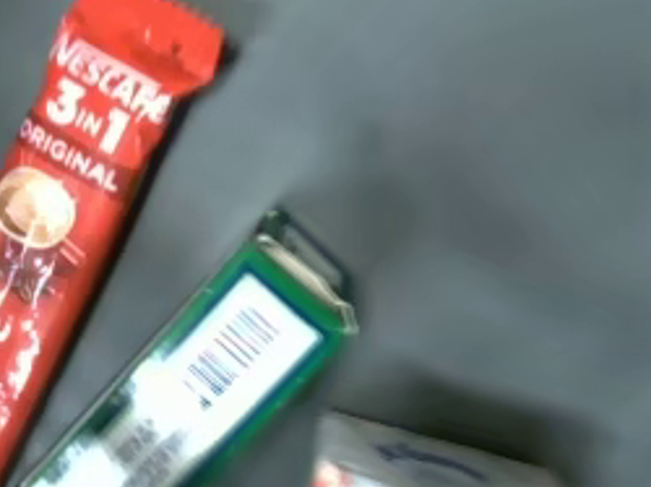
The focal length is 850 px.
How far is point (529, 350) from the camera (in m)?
0.19
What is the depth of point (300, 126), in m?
0.18
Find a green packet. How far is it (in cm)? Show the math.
Pixel: (259, 329)
Edges: (107, 388), (205, 478)
Size in the image = sqrt((205 - 107)^2 + (478 - 388)^2) = 133 px
Physical size ≈ 2.6 cm
Depth = focal length * physical size / size in the image = 850 * 2.6 / 133 = 16.6 cm
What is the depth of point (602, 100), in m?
0.18
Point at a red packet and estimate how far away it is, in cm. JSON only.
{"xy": [136, 48], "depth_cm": 17.4}
